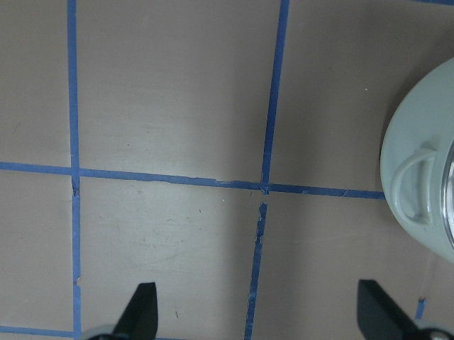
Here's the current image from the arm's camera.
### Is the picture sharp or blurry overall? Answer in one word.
Sharp

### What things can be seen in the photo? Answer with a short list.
Pale round object with a handle, blue tape lines, grey surface, two dark gripper fingers

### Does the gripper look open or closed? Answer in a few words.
Open, with fingers far apart

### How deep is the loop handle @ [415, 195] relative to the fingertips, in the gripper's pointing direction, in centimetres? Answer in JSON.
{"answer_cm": 15.4}

